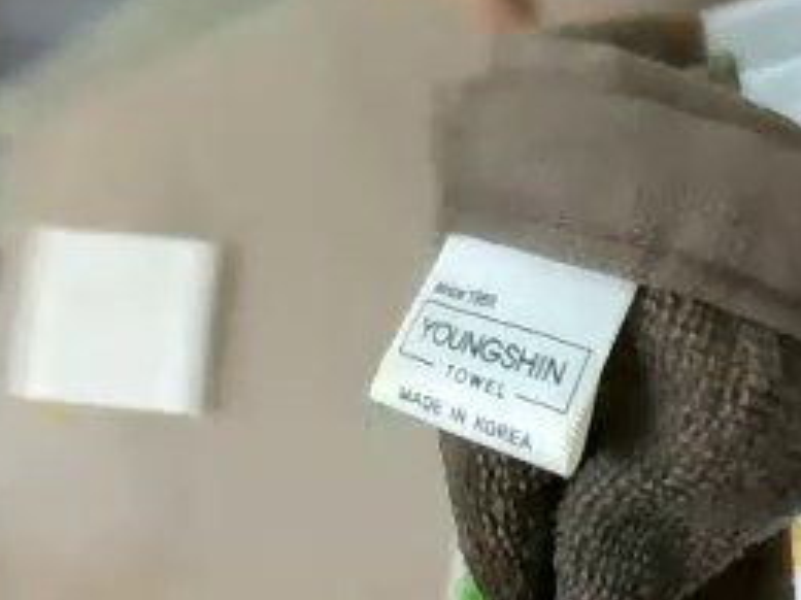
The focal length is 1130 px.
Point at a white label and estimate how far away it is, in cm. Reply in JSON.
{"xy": [499, 351], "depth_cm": 11.6}
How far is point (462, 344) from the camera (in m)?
0.12
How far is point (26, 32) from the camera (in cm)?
350.2
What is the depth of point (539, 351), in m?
0.11
